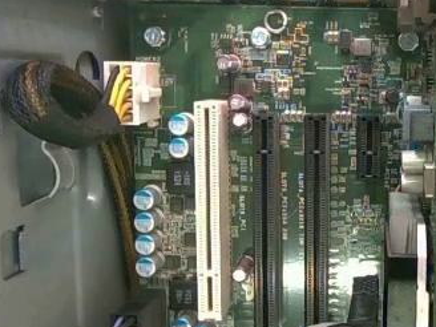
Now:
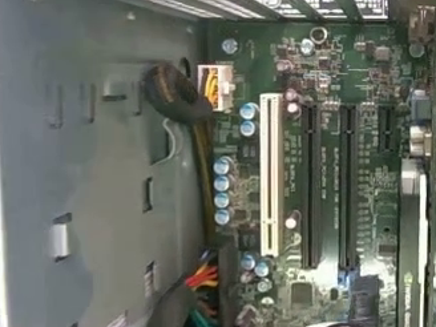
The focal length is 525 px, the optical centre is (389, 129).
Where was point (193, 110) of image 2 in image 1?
[85, 126]
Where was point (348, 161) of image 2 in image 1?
[317, 190]
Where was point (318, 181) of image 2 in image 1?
[276, 217]
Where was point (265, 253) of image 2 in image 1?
[203, 316]
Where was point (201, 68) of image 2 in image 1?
[108, 66]
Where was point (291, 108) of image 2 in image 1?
[238, 120]
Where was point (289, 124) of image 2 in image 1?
[236, 141]
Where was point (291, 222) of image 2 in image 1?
[240, 273]
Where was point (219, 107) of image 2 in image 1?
[135, 119]
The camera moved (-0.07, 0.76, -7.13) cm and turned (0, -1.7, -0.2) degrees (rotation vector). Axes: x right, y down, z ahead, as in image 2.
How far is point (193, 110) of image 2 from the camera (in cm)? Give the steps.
Same point in image 1: (85, 126)
Lens distortion: small
With the camera's turn undone = (85, 126) rotated by (0, 1.7, 0.2) degrees = (105, 125)
Shift in x = 105 − 193 = -88 px
Pixels from centre = 105 − 389 = -284 px
Depth = (focal length × move right − pixels from centre × move ahead) / shift = (525 × (-0.07) − (-284) × (-7.13)) / (-88) = (-36.75 − 2024.92) / (-88) = -2061.67 / (-88) = 23.4 cm
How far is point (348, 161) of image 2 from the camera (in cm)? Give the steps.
Same point in image 1: (317, 190)
Lens distortion: small
With the camera's turn undone = (317, 190) rotated by (0, 1.7, 0.2) degrees = (333, 190)
Shift in y = 190 − 161 = 29 px
Pixels from centre = 190 − 129 = 61 px
Depth = (focal length × move down − pixels from centre × move ahead) / shift = (525 × 0.76 − 61 × (-7.13)) / 29 = (399 − (-434.93)) / 29 = 833.93 / 29 = 28.8 cm
